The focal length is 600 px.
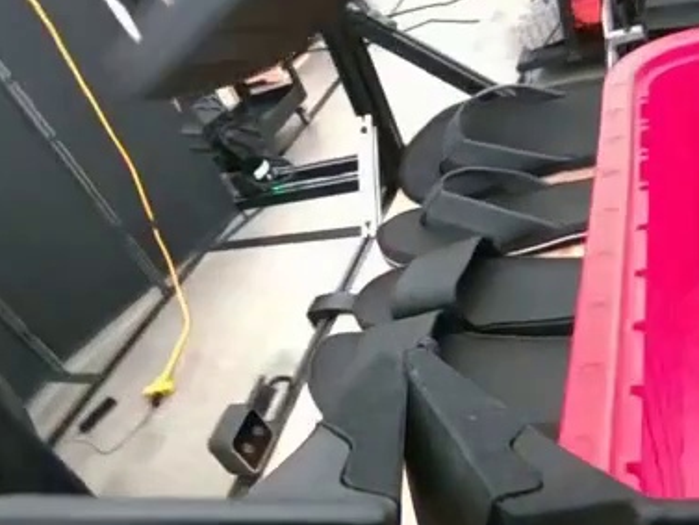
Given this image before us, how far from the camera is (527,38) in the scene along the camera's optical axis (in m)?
2.915

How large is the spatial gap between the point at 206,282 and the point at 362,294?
82.59 inches

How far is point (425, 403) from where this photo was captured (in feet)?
0.270

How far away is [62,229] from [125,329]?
49.4 centimetres

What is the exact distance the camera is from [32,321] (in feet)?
7.873

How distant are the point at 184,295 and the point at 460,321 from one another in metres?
2.255

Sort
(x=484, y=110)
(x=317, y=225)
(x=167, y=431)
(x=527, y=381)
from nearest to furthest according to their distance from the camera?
(x=527, y=381)
(x=484, y=110)
(x=167, y=431)
(x=317, y=225)

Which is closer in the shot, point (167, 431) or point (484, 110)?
point (484, 110)

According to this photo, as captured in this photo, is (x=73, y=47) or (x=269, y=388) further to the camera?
(x=73, y=47)

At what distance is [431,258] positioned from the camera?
56.8cm

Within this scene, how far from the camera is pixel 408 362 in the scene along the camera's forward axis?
0.317 feet

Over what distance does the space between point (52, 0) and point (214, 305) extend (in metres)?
1.353

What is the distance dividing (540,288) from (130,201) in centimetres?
241.8

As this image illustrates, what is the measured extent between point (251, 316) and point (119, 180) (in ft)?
2.962

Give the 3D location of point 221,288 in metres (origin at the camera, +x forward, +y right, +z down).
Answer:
(2.531, -0.544, 0.111)

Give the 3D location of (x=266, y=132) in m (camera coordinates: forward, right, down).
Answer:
(3.331, -0.466, -0.720)

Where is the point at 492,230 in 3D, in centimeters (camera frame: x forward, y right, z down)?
(58.7, 13.9, -3.0)

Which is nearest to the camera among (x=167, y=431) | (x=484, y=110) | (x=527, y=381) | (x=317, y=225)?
(x=527, y=381)

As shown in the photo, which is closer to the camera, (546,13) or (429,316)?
(429,316)

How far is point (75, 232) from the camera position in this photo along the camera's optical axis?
2.483 meters

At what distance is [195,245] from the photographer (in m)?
2.887

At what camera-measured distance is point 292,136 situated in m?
3.436

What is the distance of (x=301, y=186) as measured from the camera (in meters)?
0.906
